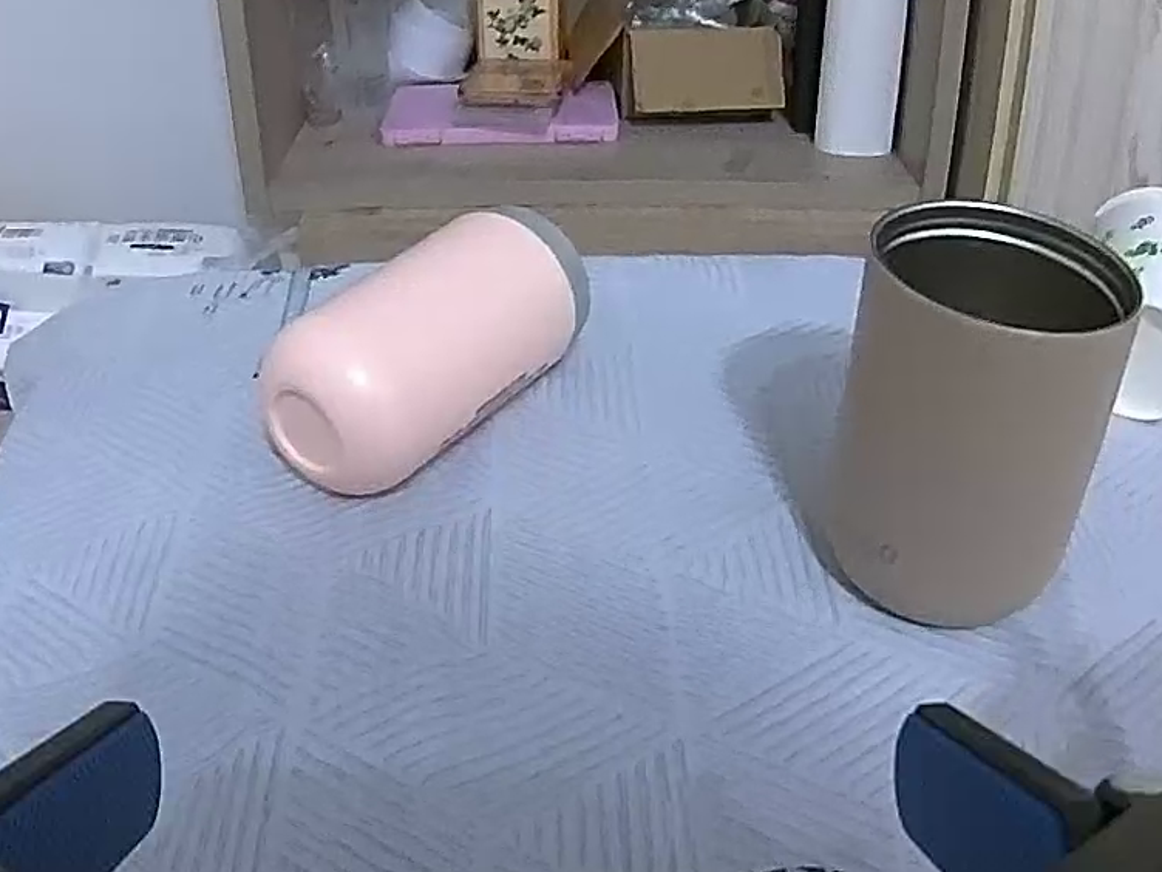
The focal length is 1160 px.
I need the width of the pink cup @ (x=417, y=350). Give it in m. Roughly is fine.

That'd be about 0.06 m.

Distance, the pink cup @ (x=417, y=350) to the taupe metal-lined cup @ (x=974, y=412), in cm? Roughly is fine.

Estimated: 17 cm.

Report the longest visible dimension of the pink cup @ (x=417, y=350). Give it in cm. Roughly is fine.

Estimated 12 cm.

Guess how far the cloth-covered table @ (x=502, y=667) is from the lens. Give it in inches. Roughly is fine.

Estimated at 12 in.

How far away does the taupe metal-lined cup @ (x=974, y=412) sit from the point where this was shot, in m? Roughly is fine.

I'd say 0.27 m.

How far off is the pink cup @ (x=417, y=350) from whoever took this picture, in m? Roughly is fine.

The depth is 0.35 m.

